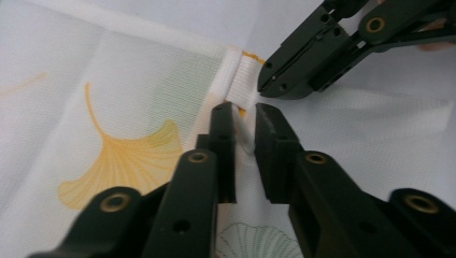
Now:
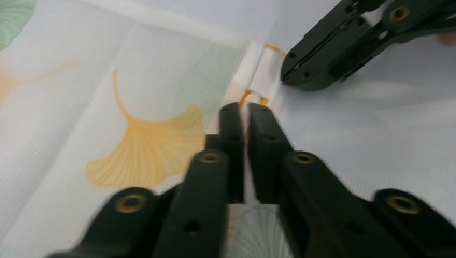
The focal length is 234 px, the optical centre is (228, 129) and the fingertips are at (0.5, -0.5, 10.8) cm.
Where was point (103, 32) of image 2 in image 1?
[72, 42]
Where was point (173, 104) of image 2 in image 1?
[149, 119]
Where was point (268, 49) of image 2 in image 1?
[246, 57]
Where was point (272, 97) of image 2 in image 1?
[250, 108]
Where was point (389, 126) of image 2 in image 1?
[371, 137]
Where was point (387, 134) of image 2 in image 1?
[367, 147]
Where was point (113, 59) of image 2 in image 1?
[84, 72]
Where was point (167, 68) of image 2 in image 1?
[141, 80]
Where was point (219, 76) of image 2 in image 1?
[195, 87]
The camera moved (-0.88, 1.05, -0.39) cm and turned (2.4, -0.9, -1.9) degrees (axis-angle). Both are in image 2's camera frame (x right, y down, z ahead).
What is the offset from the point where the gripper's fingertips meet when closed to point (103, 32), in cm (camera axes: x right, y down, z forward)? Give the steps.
Same point in image 1: (72, 42)
Lens distortion: small
Without the rotation = (72, 42) rotated by (-2.4, 0.9, 1.9) degrees = (82, 49)
Parallax in x = 82 − 103 = -21 px
Pixels from centre = 82 − 228 = -146 px
Depth = (focal length × move right − pixels from centre × move ahead) / parallax = (234 × (-0.88) − (-146) × (-0.39)) / (-21) = (-205.92 − 56.94) / (-21) = -262.86 / (-21) = 12.5 cm
Right of the camera = (x − centre x) × depth / focal length = (103 − 228) × 12.5 / 234 = -6.7 cm
Down from the camera = (y − centre y) × depth / focal length = (32 − 129) × 12.5 / 234 = -5.2 cm
Offset = (right, down, depth) − fingertips = (-6.7, -5.2, 12.5) − (0.5, -0.5, 10.8) = (-7.2, -4.7, 1.7) cm
If I closed now, would that point be between the fingertips? no
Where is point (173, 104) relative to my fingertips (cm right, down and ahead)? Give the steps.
Same point in image 1: (149, 119)
Lens distortion: small
Without the rotation = (149, 119) rotated by (-2.4, 0.9, 1.9) degrees = (153, 126)
Parallax in y = 126 − 104 = 22 px
Pixels from centre = 126 − 129 = -3 px
Depth = (focal length × move down − pixels from centre × move ahead) / parallax = (234 × 1.05 − (-3) × (-0.39)) / 22 = (245.7 − 1.17) / 22 = 244.53 / 22 = 11.1 cm
Right of the camera = (x − centre x) × depth / focal length = (173 − 228) × 11.1 / 234 = -2.6 cm
Down from the camera = (y − centre y) × depth / focal length = (104 − 129) × 11.1 / 234 = -1.2 cm
Offset = (right, down, depth) − fingertips = (-2.6, -1.2, 11.1) − (0.5, -0.5, 10.8) = (-3.1, -0.7, 0.3) cm
If I closed now, would that point be between the fingertips? maybe
